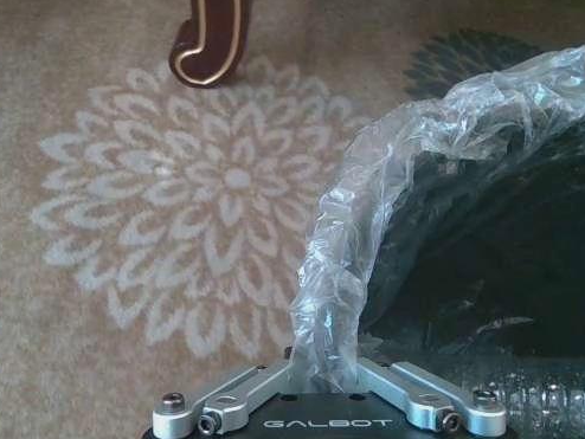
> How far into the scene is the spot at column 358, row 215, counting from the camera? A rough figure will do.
Roughly 16cm
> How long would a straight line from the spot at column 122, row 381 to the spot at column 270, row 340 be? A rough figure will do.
Roughly 15cm
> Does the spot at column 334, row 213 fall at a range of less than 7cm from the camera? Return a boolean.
False
